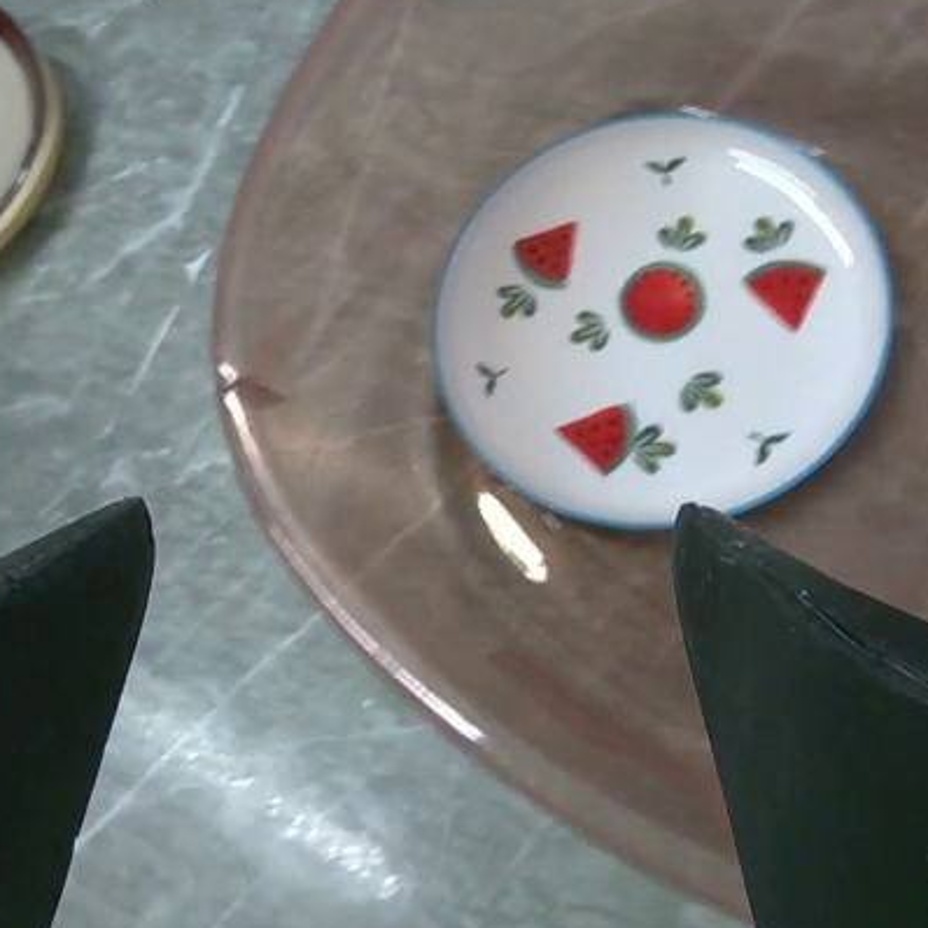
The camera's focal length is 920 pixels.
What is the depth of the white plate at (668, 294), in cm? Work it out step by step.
Real size ≈ 20.6 cm
Edge pixels: (437, 321), (894, 321)
Size in the image = 894 − 437 = 457 px
Distance = focal length × real size ÷ size in the image = 920 × 20.6 ÷ 457 = 41.5 cm
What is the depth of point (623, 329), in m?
0.43
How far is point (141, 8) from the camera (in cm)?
62.3
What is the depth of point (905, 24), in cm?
45.4
